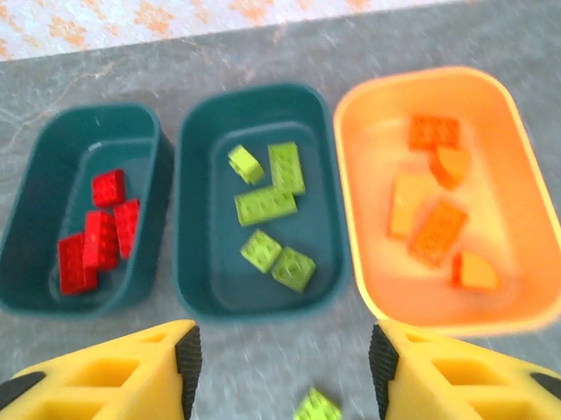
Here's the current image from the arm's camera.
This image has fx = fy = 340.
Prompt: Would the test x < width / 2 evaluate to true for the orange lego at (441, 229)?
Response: no

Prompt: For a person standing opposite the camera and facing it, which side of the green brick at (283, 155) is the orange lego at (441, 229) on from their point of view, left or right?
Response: left

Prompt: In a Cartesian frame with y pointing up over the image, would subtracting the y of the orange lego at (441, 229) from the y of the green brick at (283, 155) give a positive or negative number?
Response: positive

